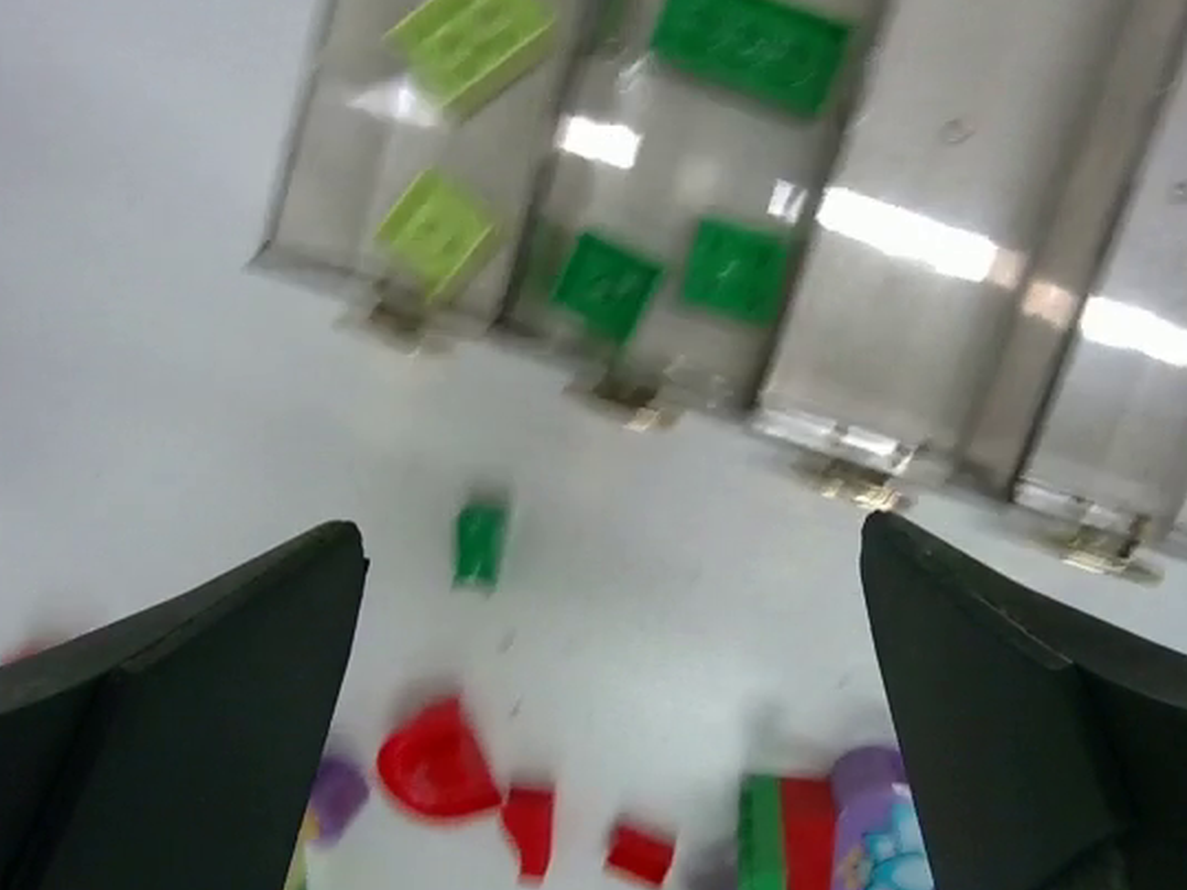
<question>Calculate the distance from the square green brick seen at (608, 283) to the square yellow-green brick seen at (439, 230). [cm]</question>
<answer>6.2</answer>
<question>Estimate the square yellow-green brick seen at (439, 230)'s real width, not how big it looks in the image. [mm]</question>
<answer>34</answer>
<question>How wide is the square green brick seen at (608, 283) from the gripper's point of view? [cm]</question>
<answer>3.0</answer>
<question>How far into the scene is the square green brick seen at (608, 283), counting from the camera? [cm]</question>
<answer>29.2</answer>
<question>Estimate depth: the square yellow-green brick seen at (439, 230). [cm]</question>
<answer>29.9</answer>
